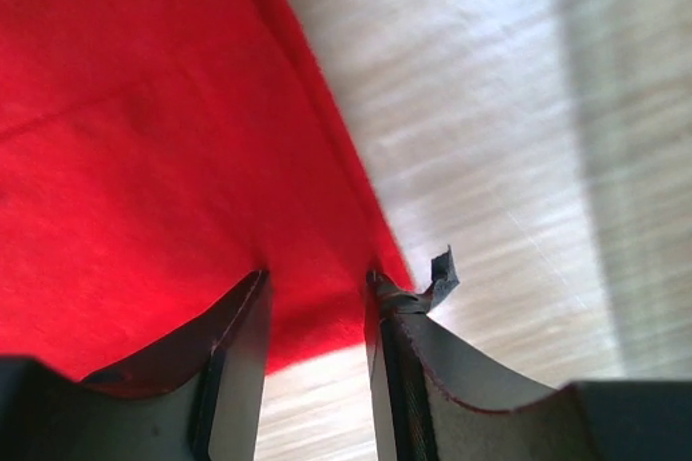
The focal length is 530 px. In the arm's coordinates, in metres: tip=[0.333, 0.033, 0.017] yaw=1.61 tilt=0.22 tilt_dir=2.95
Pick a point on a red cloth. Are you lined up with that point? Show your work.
Red cloth: pixel (123, 138)
Where the gripper would land: (315, 273)
Error right in the picture: about -0.044 m
Error up in the picture: about 0.047 m
Picture right, in the arm's axes = (cos(yaw), sin(yaw)) = (cos(1.61), sin(1.61)) = (-0.039, 0.999)
Picture up, in the arm's axes = (-sin(yaw), cos(yaw)) = (-0.999, -0.039)
Move = error right * picture right + error up * picture up = -0.044 * (-0.039, 0.999) + 0.047 * (-0.999, -0.039) = (-0.045, -0.046) m
Target = tip + move = (0.333, 0.033) + (-0.045, -0.046) = (0.288, -0.013) m
Distance to move = sqrt((-0.045)^2 + (-0.046)^2) = 0.064 m
Lined up (within 0.02 m)? 0.064 >= 0.02, so no
